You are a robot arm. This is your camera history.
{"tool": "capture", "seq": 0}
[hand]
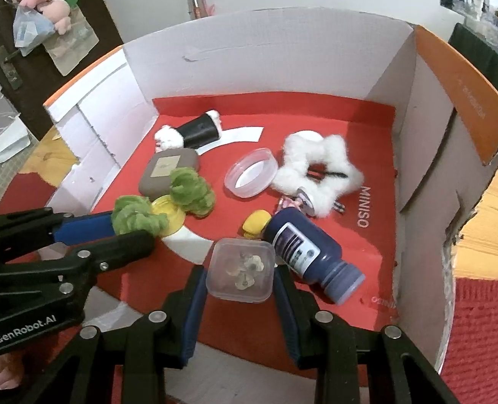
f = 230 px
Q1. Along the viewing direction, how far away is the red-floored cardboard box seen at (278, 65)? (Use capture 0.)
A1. around 6.9 inches

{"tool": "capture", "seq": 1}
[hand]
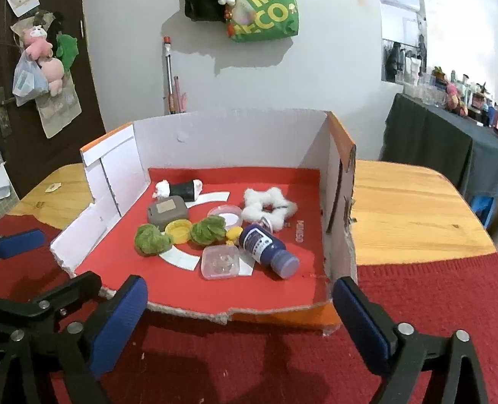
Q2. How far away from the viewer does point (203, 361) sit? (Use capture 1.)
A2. around 5.5 inches

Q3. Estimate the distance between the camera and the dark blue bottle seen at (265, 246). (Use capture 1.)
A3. around 7.5 inches

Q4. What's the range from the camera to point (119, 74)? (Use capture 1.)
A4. around 45.2 inches

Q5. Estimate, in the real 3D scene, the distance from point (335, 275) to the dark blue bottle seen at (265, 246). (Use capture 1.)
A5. around 2.5 inches

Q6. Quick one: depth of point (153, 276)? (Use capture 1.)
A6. around 7.9 inches

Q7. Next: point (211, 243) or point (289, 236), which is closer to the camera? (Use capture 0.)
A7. point (289, 236)

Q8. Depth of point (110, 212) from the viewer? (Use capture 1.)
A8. around 10.9 inches

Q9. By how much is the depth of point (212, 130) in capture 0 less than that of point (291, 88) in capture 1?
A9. 35.5 inches

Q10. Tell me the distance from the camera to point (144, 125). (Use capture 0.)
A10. around 9.8 inches

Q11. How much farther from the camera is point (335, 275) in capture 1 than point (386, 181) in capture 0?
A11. 0.9 inches

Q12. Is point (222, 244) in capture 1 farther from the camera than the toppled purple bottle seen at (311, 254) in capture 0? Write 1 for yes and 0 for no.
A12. 1

